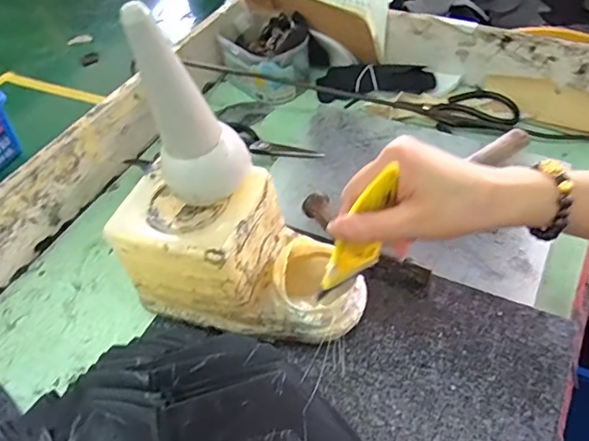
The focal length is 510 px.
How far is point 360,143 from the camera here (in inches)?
23.48

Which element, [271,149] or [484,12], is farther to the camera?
[484,12]

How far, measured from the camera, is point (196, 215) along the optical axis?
41.0 cm

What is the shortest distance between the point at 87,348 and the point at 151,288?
4.22 inches

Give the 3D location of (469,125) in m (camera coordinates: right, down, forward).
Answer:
(0.212, -0.115, 0.622)

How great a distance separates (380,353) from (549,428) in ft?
0.433

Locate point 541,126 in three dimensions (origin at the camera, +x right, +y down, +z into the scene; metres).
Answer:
(0.296, -0.113, 0.616)

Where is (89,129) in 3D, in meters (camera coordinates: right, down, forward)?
(-0.226, -0.100, 0.567)

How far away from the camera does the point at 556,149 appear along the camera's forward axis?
59.4 cm

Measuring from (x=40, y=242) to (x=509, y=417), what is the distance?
48.5 cm

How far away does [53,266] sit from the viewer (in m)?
0.550

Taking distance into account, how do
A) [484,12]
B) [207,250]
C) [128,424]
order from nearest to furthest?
[128,424]
[207,250]
[484,12]

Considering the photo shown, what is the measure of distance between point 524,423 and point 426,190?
196 millimetres

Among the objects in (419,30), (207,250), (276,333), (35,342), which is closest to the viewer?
(207,250)

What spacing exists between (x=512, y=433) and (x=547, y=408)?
0.114 ft

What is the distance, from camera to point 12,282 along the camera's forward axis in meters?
0.539

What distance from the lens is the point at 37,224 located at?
1.796ft

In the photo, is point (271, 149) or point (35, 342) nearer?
point (35, 342)

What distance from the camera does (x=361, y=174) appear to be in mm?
350

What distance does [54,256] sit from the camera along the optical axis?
55.8 centimetres

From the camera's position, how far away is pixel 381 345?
1.410 ft

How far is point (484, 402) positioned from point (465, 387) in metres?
0.016

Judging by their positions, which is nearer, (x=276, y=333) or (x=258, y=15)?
(x=276, y=333)
